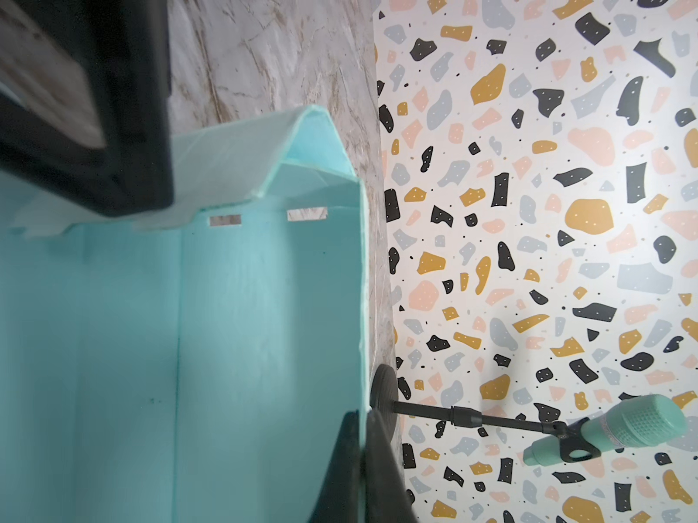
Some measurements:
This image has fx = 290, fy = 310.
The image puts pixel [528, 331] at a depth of 0.510 m.
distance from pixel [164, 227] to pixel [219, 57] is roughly 0.163 m
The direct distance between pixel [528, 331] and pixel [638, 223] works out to 0.227 m.
